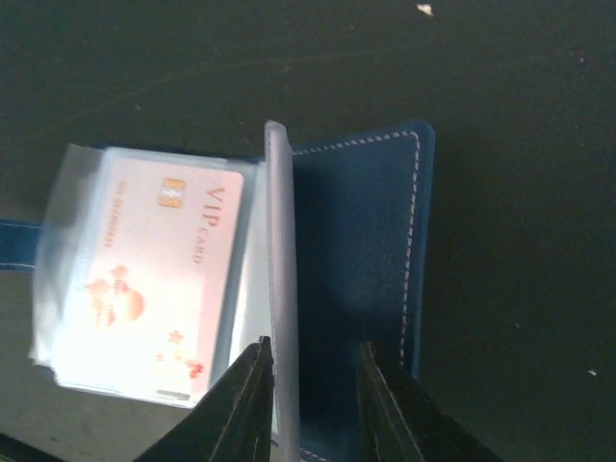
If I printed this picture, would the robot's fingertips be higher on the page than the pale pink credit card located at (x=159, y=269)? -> No.
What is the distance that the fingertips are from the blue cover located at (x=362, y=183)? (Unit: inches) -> 2.1 inches.
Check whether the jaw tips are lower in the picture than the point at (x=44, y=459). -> No.
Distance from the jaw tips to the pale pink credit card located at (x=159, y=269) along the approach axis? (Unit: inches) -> 2.0 inches.
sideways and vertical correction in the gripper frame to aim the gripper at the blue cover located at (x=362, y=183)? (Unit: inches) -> Right 0.6 inches and up 1.4 inches.
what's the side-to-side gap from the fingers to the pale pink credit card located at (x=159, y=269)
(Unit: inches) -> Left 2.3 inches.
